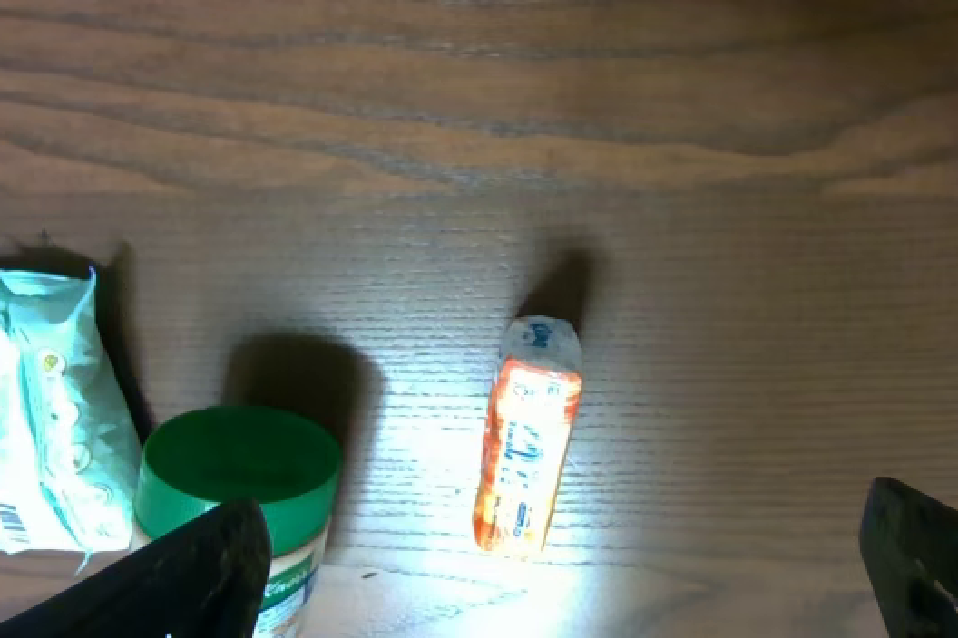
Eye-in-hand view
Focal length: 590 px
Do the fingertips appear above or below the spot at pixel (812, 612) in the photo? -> above
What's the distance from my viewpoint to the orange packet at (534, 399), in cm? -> roughly 18.7 cm
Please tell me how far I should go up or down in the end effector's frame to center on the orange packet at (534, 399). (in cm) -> 2.8 cm down
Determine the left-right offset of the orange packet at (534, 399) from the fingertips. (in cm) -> 0.6 cm left
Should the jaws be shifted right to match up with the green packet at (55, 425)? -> no
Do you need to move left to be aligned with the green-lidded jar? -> yes
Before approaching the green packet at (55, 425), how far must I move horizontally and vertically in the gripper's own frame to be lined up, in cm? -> 18.6 cm left; 5.4 cm down
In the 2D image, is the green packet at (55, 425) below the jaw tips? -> no
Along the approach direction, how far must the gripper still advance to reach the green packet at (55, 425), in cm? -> roughly 10.9 cm
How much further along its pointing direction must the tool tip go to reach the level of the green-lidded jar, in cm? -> roughly 9.7 cm
